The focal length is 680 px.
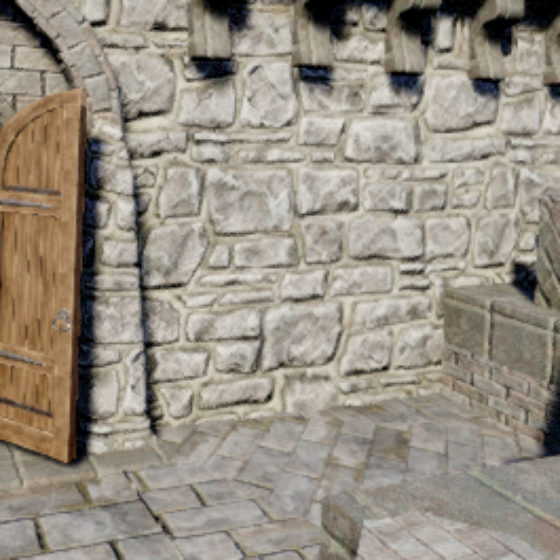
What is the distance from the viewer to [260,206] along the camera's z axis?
601 cm

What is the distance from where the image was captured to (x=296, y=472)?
18.1ft

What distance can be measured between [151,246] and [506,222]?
152 inches

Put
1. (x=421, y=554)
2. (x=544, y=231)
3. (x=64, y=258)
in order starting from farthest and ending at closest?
1. (x=544, y=231)
2. (x=64, y=258)
3. (x=421, y=554)

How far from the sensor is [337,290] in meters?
6.62

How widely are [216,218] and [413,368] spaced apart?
8.60 feet

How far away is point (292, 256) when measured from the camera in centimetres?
629

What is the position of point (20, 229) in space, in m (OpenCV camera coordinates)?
(-1.91, -0.36, 4.76)

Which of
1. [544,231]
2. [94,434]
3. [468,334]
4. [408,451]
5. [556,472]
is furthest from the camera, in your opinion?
[468,334]

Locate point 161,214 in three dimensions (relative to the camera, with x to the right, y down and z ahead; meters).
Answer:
(-0.98, -0.54, 5.53)

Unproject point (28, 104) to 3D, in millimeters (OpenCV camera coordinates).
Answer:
(-1919, -1329, 4813)

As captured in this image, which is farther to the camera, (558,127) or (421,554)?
(558,127)

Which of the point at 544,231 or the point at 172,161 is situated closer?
the point at 172,161

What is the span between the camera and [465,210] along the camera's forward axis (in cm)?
726

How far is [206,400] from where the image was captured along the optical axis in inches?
241

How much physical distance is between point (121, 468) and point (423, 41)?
4650 mm

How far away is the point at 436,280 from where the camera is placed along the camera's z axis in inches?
284

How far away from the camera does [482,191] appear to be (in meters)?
7.32

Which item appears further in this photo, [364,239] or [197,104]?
[364,239]

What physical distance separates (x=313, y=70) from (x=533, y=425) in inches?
138

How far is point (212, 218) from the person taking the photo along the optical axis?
578cm

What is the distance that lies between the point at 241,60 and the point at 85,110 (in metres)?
1.70

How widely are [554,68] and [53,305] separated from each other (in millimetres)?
5580
